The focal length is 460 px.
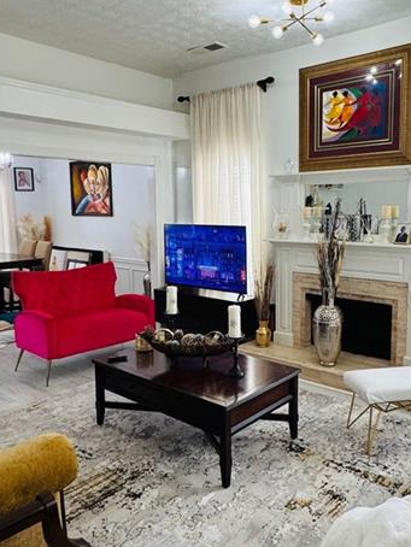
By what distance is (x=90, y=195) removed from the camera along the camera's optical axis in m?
7.22

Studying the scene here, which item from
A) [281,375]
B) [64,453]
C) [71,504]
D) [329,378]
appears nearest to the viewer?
[64,453]

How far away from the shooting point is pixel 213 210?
5.20m

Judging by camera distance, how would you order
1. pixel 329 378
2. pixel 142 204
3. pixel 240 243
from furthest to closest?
1. pixel 142 204
2. pixel 240 243
3. pixel 329 378

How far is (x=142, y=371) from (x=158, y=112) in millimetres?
3171

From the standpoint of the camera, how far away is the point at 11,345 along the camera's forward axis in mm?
5319

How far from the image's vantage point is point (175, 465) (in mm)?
2715

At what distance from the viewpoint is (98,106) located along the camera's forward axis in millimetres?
4498

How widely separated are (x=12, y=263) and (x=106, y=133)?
124 inches

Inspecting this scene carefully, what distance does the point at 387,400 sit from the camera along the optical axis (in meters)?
2.54

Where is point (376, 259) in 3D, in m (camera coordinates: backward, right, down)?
(-3.90, 1.50, -0.12)

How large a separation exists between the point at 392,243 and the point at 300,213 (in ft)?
3.31

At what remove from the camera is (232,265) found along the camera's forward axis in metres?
4.71

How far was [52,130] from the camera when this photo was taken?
471cm

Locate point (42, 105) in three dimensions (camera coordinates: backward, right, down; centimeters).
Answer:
(-412, -142, -148)

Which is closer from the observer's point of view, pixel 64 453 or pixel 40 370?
pixel 64 453

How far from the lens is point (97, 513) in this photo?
233 cm

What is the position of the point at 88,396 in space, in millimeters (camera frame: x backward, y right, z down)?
(-3791, -922, 981)

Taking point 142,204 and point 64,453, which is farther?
point 142,204

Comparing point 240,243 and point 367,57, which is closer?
point 367,57

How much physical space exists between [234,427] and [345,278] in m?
2.08

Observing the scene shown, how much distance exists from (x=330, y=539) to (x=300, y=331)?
3.57 metres

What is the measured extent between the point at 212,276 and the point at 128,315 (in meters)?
0.97
